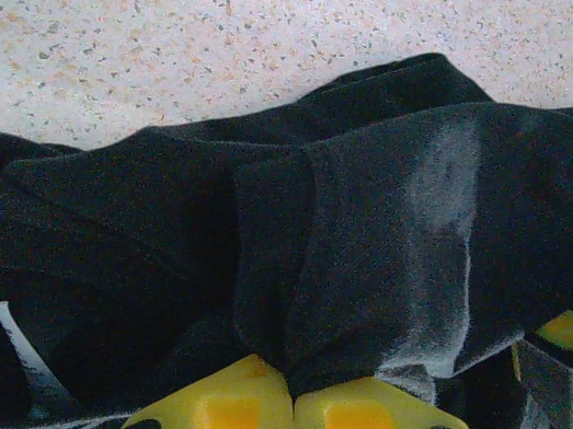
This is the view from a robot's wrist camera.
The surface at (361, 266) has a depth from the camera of 9.1 cm.
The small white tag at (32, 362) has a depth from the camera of 14.3 cm.
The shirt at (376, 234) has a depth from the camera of 9.6 cm.
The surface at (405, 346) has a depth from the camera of 8.6 cm.
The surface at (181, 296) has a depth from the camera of 13.4 cm.
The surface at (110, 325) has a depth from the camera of 14.3 cm.
